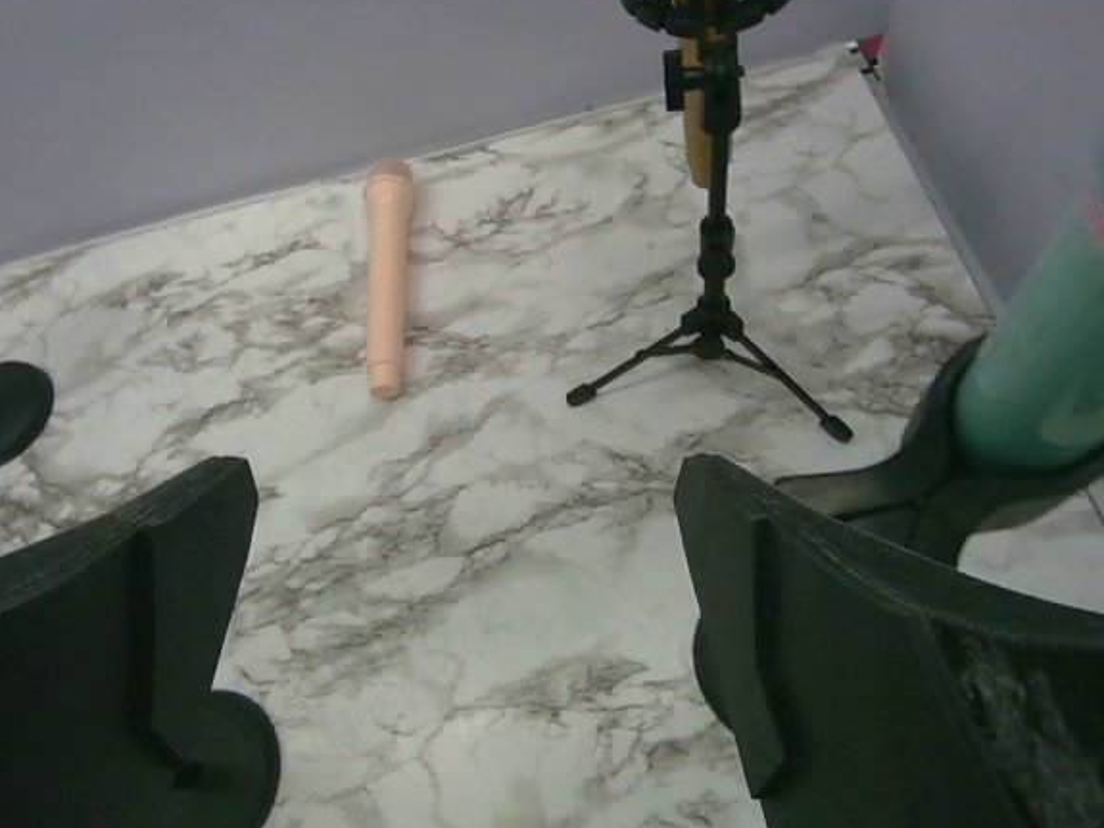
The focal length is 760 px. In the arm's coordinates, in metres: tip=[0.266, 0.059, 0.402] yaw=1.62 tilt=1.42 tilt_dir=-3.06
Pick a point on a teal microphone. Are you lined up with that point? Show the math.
Teal microphone: at (1039, 342)
Where the gripper would land if lowered straight down: (629, 716)
Error right in the image ~ 0.119 m
Error up in the image ~ 0.026 m
Image right, in the arm's axes = (cos(yaw), sin(yaw)) = (cos(1.62), sin(1.62)) = (-0.049, 0.999)
Image up, in the arm's axes = (-sin(yaw), cos(yaw)) = (-0.999, -0.049)
Move = error right * image right + error up * image up = 0.119 * (-0.049, 0.999) + 0.026 * (-0.999, -0.049) = (-0.032, 0.118) m
Target = tip + move = (0.266, 0.059) + (-0.032, 0.118) = (0.234, 0.177) m
Length of the move = sqrt((-0.032)**2 + 0.118**2) = 0.122 m
Lined up (within 0.02 m)? 0.122 >= 0.02, so no
